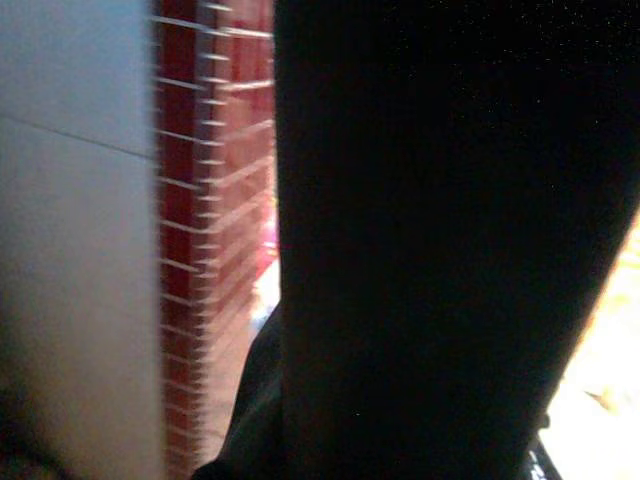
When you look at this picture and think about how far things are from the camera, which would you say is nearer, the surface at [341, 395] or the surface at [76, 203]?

The surface at [341, 395]

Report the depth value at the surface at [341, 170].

0.059 m

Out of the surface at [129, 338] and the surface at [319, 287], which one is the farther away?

The surface at [129, 338]

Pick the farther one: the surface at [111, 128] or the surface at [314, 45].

The surface at [111, 128]

